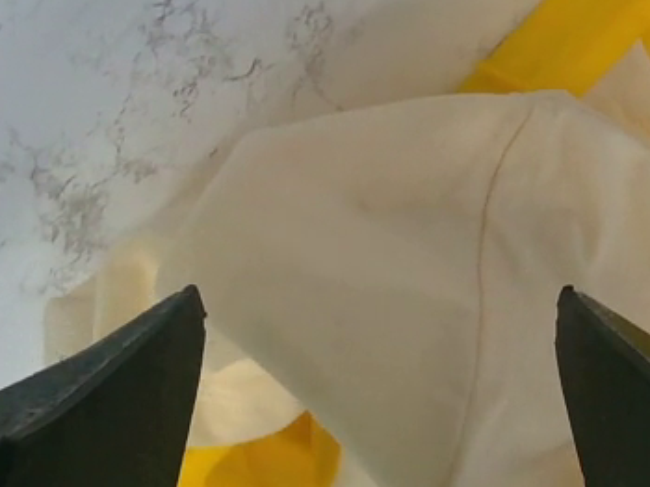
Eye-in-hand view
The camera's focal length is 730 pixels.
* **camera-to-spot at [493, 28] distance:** 28.4 cm
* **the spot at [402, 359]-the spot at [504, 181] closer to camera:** the spot at [402, 359]
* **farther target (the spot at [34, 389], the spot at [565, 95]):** the spot at [565, 95]
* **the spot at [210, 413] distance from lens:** 23.3 cm
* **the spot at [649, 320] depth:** 22.1 cm
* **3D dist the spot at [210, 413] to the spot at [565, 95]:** 14.9 cm
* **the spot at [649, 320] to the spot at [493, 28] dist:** 13.2 cm
